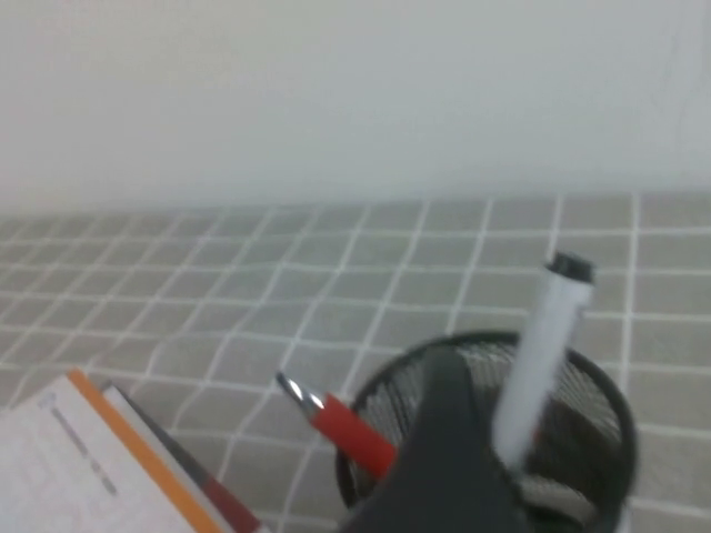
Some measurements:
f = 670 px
Looking through the camera, the spot at pixel x=490, y=323 is about 15.9 inches away.
From the camera's viewpoint, the closer of the spot at pixel x=652, y=450 and the spot at pixel x=92, y=57 is the spot at pixel x=652, y=450.
The spot at pixel x=389, y=416 sits 9.9 inches from the camera.
In this image, the depth of the spot at pixel x=269, y=253 is roughly 20.8 inches.
